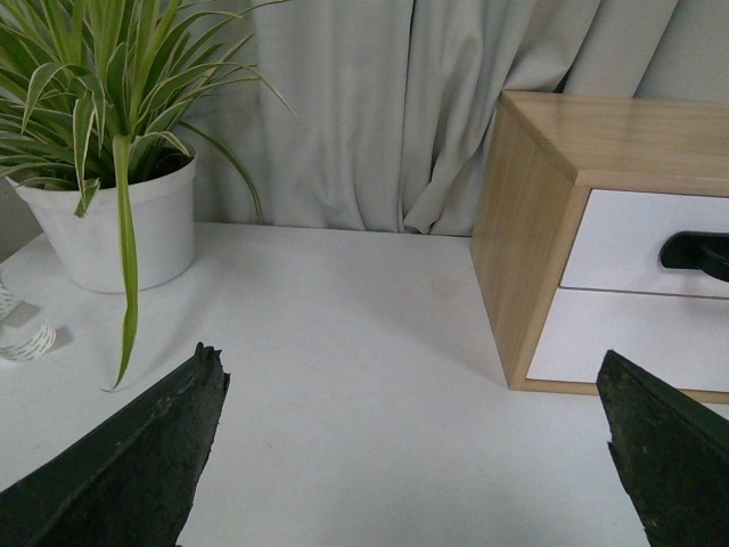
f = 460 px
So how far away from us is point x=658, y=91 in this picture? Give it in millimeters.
527 millimetres
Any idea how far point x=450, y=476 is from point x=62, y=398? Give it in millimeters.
332 millimetres
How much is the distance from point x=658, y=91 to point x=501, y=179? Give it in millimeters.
226 millimetres
